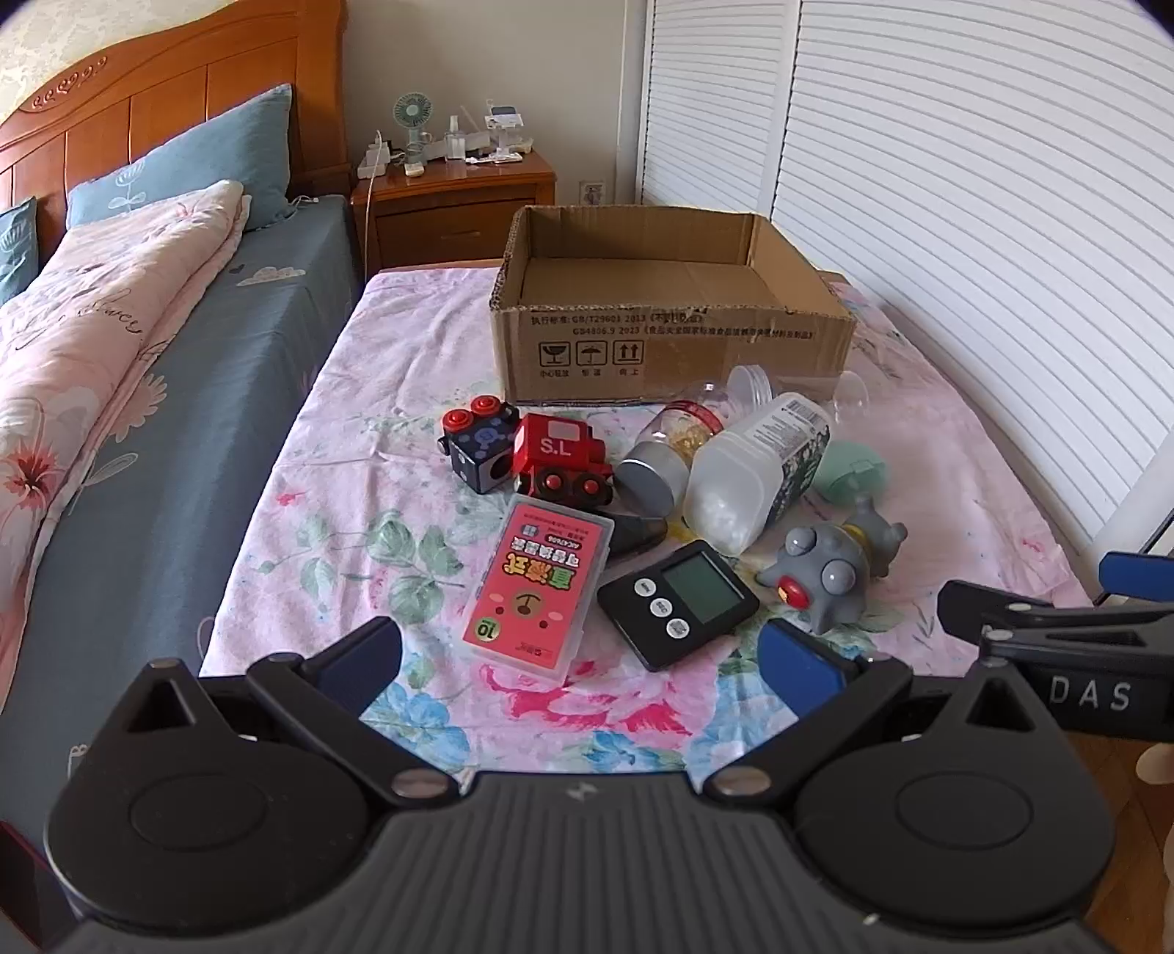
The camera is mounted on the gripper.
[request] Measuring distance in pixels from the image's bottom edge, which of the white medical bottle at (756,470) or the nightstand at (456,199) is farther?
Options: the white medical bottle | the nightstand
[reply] the nightstand
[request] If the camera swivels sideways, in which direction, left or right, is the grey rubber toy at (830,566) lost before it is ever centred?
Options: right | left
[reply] left
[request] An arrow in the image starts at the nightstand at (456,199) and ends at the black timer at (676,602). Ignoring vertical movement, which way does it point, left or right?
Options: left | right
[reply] right
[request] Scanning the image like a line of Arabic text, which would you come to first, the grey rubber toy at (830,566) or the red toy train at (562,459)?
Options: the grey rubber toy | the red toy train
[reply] the grey rubber toy
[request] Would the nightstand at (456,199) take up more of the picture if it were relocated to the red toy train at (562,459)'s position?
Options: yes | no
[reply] yes
